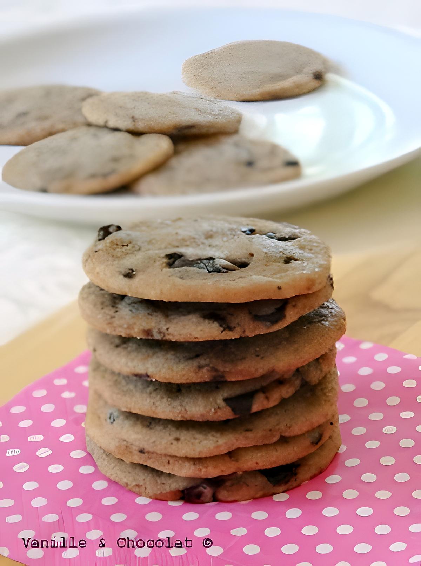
The estimated length of the cookie at (223, 353) is 6.9 cm.
The true width of the stack of cookie at (210, 357) is 7.2 cm.
Physically, the chocolate chip cookie at (208, 259) is about 6.8 cm in length.
The estimated depth of the chocolate chip cookie at (208, 259) from the camera is 30.1 cm.
